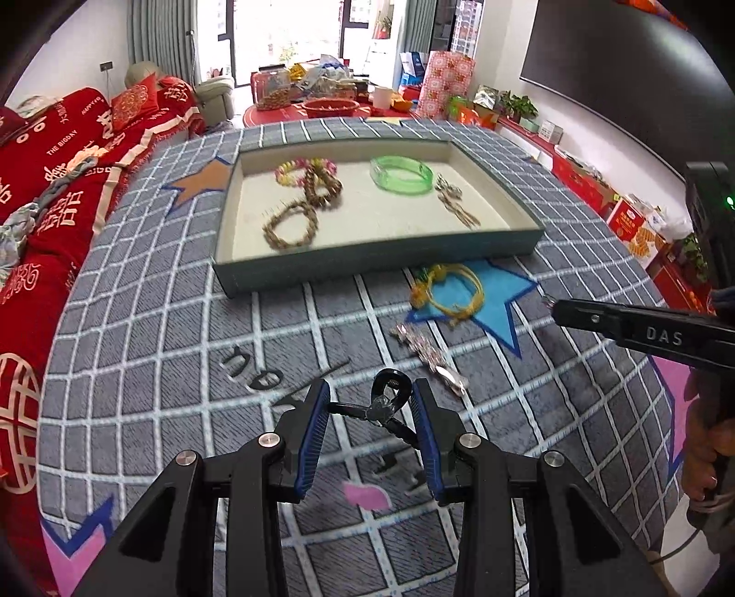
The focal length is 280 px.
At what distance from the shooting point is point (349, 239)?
0.766ft

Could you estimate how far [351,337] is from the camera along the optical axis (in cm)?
18.3

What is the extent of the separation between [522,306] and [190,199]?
375 millimetres

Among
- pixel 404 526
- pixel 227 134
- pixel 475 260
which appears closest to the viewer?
pixel 404 526

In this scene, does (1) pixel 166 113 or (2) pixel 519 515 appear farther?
(1) pixel 166 113

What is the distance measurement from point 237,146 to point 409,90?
2.573 metres

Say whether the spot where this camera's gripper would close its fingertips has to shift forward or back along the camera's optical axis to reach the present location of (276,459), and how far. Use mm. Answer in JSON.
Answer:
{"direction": "back", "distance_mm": 61}

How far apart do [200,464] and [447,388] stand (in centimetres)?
14.2

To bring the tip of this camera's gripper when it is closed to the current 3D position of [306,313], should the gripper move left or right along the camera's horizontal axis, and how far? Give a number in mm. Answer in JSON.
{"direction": "left", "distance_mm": 44}

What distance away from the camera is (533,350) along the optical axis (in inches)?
7.37

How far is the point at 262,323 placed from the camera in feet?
0.599

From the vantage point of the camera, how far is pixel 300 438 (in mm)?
77

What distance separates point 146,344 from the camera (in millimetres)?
163

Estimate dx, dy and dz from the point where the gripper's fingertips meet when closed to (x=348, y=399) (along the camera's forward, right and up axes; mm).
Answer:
(27, -12, -14)

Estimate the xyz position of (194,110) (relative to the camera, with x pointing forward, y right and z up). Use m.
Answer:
(1.396, -1.319, 1.527)

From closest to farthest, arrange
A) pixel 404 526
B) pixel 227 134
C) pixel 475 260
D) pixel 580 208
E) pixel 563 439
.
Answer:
pixel 404 526 → pixel 563 439 → pixel 475 260 → pixel 580 208 → pixel 227 134

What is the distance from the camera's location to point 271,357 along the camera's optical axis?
0.555ft

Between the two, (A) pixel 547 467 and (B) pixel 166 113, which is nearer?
(A) pixel 547 467

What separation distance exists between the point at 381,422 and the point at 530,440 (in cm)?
11.0

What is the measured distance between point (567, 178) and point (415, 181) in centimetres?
160.6

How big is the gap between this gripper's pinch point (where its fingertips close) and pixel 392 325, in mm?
68

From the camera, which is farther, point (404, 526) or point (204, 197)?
point (204, 197)

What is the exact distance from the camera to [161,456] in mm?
121

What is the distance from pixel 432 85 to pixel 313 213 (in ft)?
8.606

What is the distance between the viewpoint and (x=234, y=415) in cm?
14.4

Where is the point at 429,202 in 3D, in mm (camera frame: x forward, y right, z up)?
(281, 63, 119)

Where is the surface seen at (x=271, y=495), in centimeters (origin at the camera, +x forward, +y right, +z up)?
(5.7, -2.5, -4.5)
